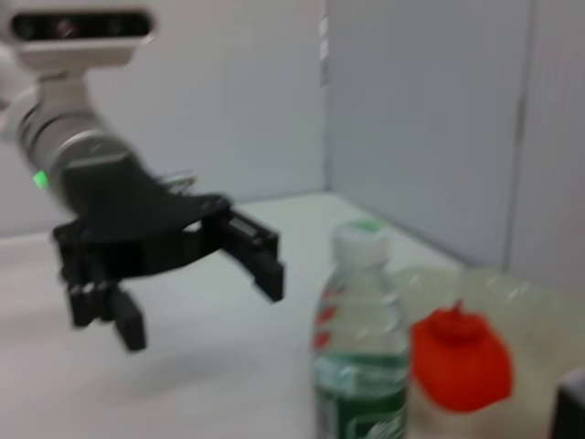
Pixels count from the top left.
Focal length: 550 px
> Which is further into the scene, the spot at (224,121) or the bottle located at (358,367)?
spot at (224,121)
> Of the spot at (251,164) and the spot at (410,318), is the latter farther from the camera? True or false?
False
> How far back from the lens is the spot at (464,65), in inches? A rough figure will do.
24
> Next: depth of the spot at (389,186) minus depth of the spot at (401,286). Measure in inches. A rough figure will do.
10
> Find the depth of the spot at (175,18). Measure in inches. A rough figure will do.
31
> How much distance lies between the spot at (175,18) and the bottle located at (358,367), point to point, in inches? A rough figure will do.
25
